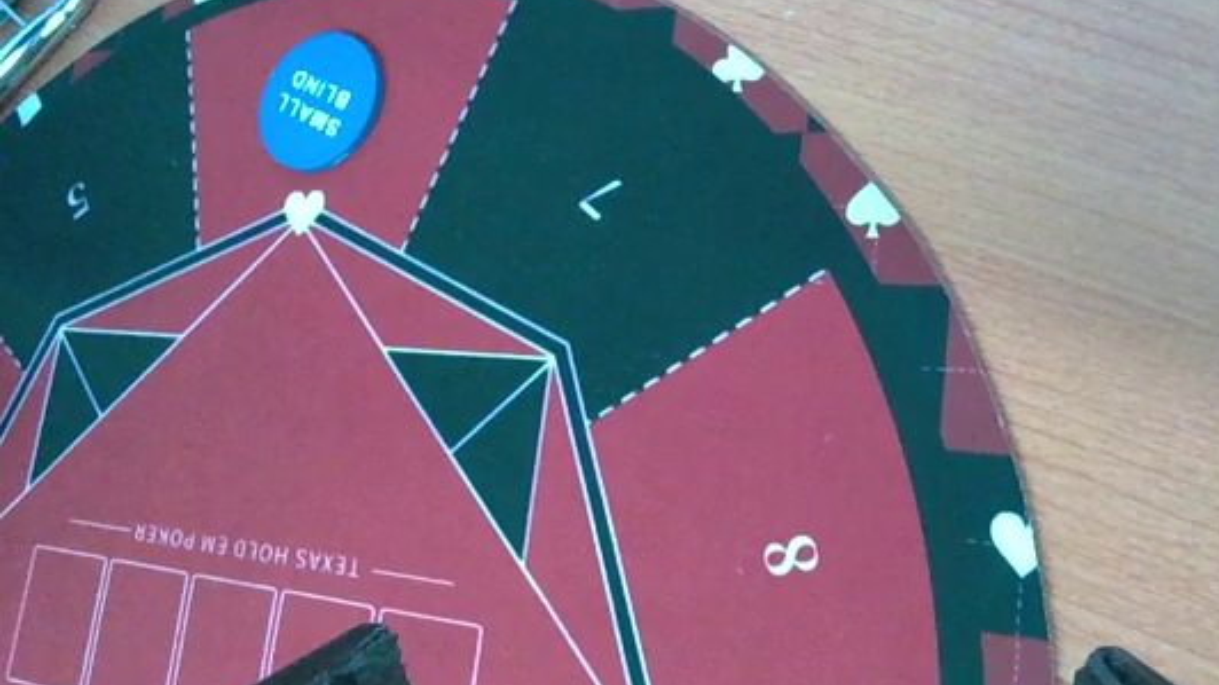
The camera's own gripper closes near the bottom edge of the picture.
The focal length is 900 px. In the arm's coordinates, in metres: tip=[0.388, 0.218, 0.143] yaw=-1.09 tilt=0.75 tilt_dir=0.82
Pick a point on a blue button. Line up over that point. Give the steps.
Blue button: pixel (324, 92)
Going straight down, the gripper lands at: (909, 611)
Offset right in the picture ≈ -0.184 m
Offset up in the picture ≈ 0.166 m
Picture right, in the arm's axes = (cos(yaw), sin(yaw)) = (cos(-1.09), sin(-1.09)) = (0.462, -0.887)
Picture up, in the arm's axes = (-sin(yaw), cos(yaw)) = (0.887, 0.462)
Move = offset right * picture right + offset up * picture up = -0.184 * (0.462, -0.887) + 0.166 * (0.887, 0.462) = (0.062, 0.240) m
New position = tip + move = (0.388, 0.218) + (0.062, 0.240) = (0.450, 0.458) m
Distance to move = sqrt(0.062^2 + 0.240^2) = 0.248 m
Lined up before the move (within 0.02 m)? 0.248 >= 0.02, so no
